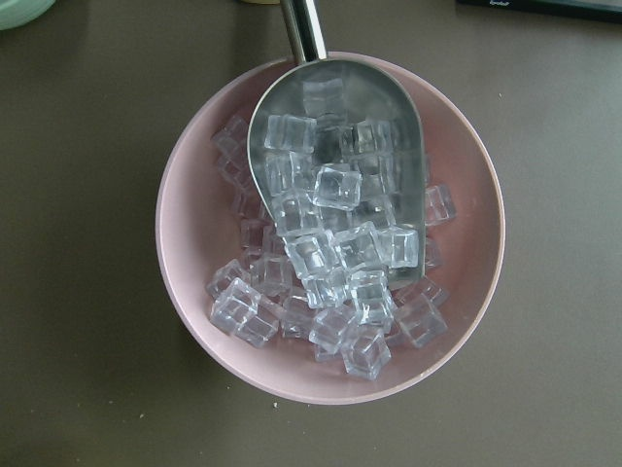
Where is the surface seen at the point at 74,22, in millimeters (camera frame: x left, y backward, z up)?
(181, -341, 159)

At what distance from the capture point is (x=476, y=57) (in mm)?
370

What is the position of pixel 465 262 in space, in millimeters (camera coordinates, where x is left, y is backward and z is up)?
(-100, -294, -20)

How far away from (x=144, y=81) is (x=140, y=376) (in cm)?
22.2

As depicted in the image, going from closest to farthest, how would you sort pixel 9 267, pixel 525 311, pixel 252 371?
1. pixel 252 371
2. pixel 9 267
3. pixel 525 311

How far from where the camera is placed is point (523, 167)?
0.369m

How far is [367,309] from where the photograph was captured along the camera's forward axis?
0.873 ft

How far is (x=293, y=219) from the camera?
0.863 ft

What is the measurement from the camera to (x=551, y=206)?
370 millimetres

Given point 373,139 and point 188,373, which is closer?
point 373,139

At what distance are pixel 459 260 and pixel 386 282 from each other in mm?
62

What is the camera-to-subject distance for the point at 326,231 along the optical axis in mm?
266

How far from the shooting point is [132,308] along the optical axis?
335mm

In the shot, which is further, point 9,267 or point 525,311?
point 525,311

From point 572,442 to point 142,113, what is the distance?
16.89 inches

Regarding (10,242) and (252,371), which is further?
(10,242)

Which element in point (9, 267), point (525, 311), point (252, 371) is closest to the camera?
point (252, 371)

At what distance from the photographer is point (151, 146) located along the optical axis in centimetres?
34.2

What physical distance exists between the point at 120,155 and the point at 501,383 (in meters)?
0.347

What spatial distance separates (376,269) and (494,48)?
0.765 ft

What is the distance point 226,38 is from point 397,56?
13.7cm

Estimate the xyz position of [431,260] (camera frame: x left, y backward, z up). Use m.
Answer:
(-0.083, -0.315, -0.020)

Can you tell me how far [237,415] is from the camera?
1.110 ft
